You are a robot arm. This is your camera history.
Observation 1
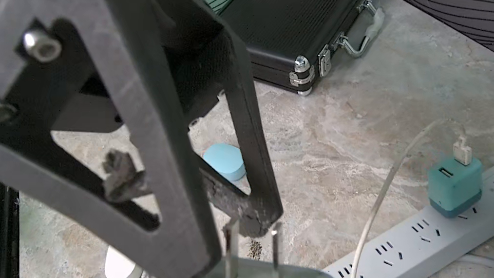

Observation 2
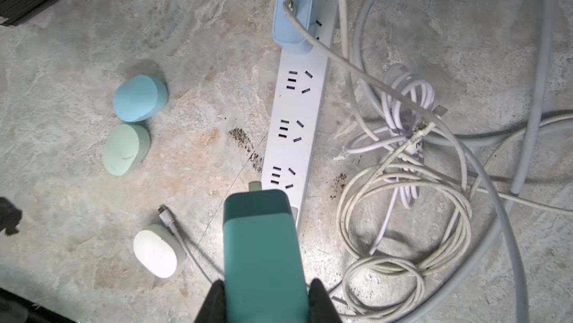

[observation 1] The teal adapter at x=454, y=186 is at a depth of 297 mm.
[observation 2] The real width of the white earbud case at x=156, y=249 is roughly 58 mm.
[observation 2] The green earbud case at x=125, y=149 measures 45 mm across.
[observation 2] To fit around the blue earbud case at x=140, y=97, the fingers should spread 63 mm.
